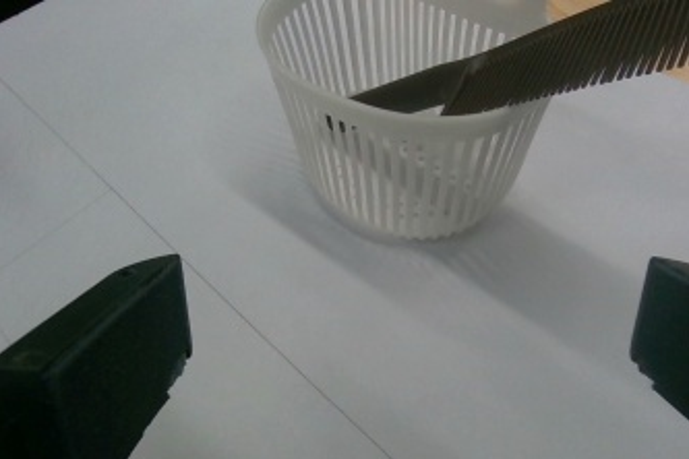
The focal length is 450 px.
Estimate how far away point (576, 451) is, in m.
0.189
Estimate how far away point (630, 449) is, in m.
0.188
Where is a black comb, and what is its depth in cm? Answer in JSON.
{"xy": [627, 38], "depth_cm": 14.4}
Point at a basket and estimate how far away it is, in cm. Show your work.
Location: (412, 172)
Opposite edges: (288, 119), (538, 119)
Size in the image = 538 - 288 = 250 px
Physical size ≈ 11.3 cm
Depth = focal length · physical size / size in the image = 450 · 11.3 / 250 = 20.3 cm
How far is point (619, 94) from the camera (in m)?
0.294
